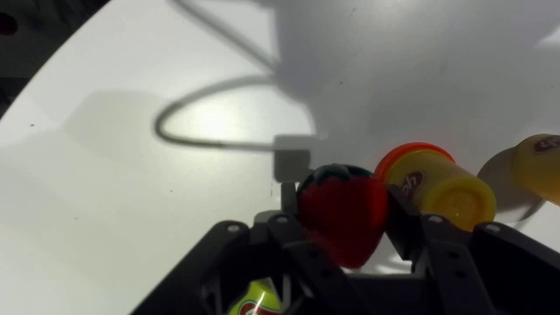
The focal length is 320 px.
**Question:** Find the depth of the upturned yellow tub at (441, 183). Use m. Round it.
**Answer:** about 0.15 m

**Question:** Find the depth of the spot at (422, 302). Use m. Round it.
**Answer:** about 0.09 m

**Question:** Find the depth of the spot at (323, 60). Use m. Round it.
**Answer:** about 0.19 m

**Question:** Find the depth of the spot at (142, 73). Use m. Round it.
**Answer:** about 0.19 m

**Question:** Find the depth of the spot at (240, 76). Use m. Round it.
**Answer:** about 0.19 m

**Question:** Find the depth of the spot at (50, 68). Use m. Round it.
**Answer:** about 0.19 m

